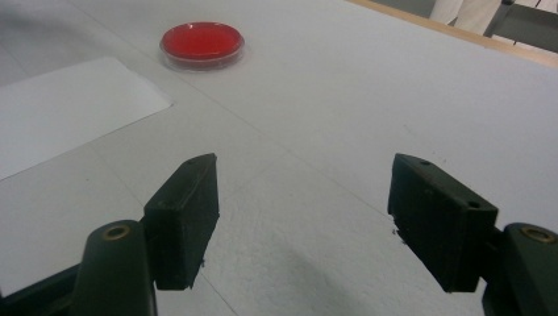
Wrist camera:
Query: Is the dish near (x=202, y=41) or the sheet near (x=65, y=112) the nearer one? Use a full sentence.
Result: Between the dish near (x=202, y=41) and the sheet near (x=65, y=112), the lens is nearest to the sheet.
Query: Is the surface at (x=332, y=36) or the surface at (x=142, y=95) the nearer one? Use a full sentence.
Result: Between the surface at (x=332, y=36) and the surface at (x=142, y=95), the lens is nearest to the surface at (x=142, y=95).
Query: Is the surface at (x=253, y=62) or the surface at (x=486, y=123) the nearer one? Use a full sentence.
Result: Between the surface at (x=253, y=62) and the surface at (x=486, y=123), the lens is nearest to the surface at (x=486, y=123).
